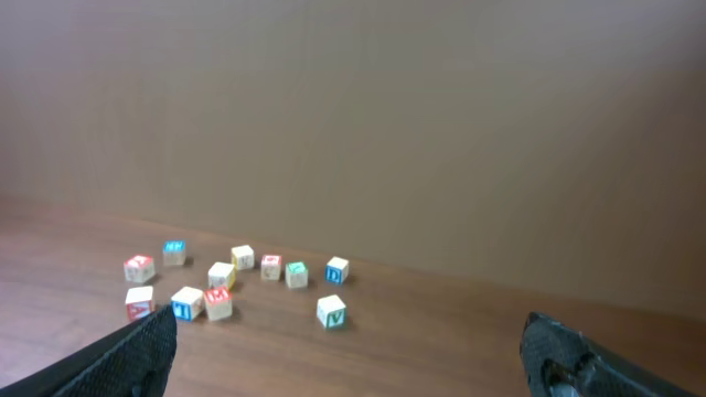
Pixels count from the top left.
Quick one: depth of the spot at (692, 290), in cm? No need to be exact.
58 centimetres.

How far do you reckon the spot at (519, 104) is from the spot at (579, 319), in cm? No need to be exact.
About 35 centimetres apart.

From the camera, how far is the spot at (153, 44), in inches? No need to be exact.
The camera is 24 inches from the spot at (153, 44).

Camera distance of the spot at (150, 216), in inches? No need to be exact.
That's 29 inches.

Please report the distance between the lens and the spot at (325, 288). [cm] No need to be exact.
Depth: 58 centimetres.

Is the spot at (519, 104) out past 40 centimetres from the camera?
yes

